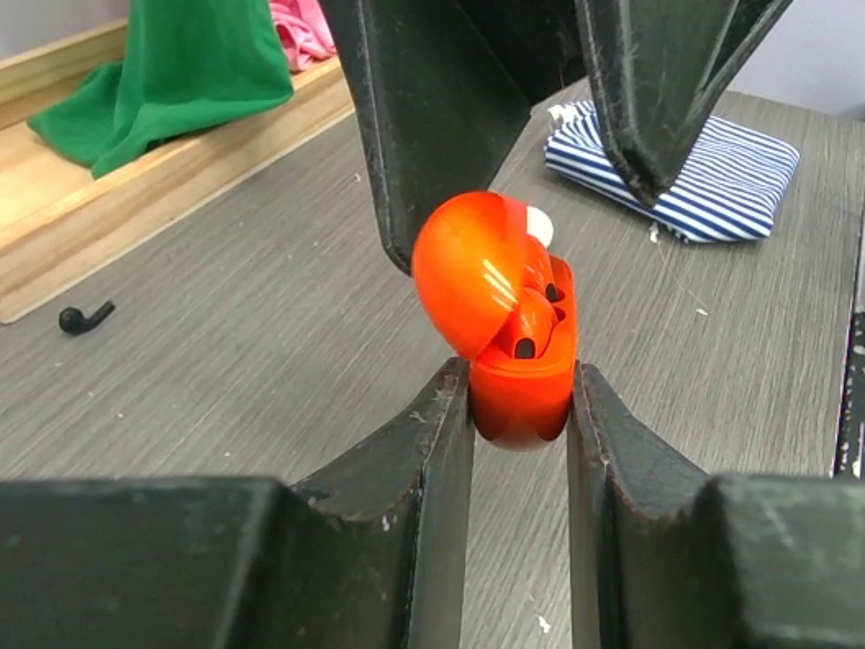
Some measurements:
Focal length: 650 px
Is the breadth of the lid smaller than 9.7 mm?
No
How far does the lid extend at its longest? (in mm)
31
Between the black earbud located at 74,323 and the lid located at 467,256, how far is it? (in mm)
388
